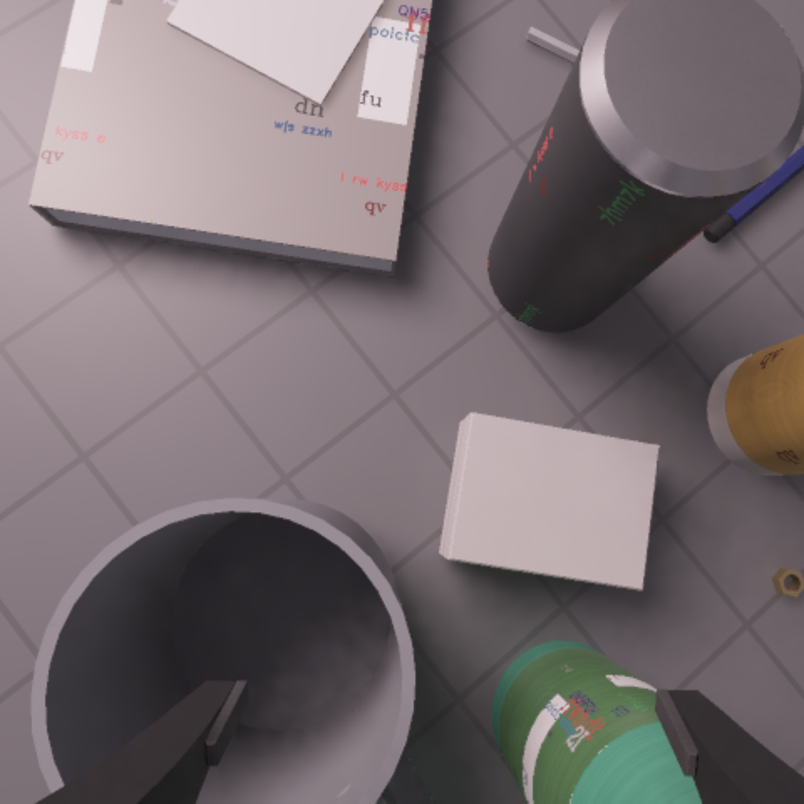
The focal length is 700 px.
Operator: Compute the lateral displacement of the book at pixel (x=230, y=141) from the center of the fingertips.
[a] right: 8 cm
[b] left: 8 cm
Robot: [b]
Operator: How far off are the gripper fingertips from the mug at pixel (x=233, y=628)?
[a] 24 cm
[b] 15 cm
Robot: [b]
Operator: Figure out the three-component gripper-frame offset to the pencil at pixel (x=796, y=164).
[a] left: 14 cm, then down: 12 cm, then forward: 20 cm
[b] left: 14 cm, then up: 12 cm, then forward: 20 cm
[c] right: 14 cm, then down: 12 cm, then forward: 20 cm
[d] right: 14 cm, then up: 12 cm, then forward: 20 cm
Robot: [d]
